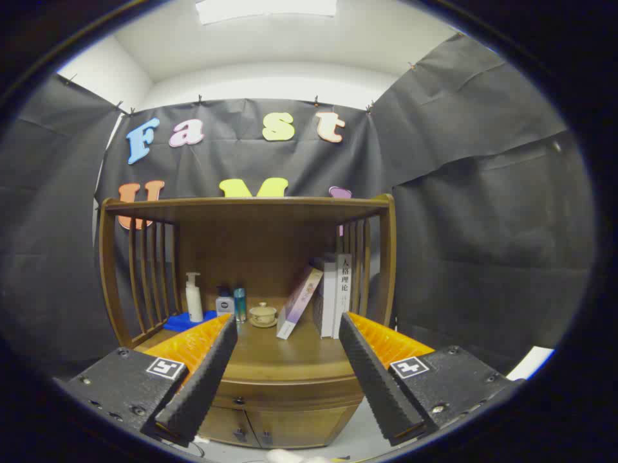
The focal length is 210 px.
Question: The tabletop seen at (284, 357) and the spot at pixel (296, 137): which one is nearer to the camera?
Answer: The tabletop seen at (284, 357)

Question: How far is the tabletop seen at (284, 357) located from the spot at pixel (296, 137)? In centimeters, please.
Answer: Approximately 118.7 centimeters

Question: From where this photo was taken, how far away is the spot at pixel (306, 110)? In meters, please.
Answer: Approximately 1.131 meters

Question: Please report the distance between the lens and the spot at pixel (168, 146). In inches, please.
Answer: Approximately 34.9 inches

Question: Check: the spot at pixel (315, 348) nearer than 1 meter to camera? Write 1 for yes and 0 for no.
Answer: 1

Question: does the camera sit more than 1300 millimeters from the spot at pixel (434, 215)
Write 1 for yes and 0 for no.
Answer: 0

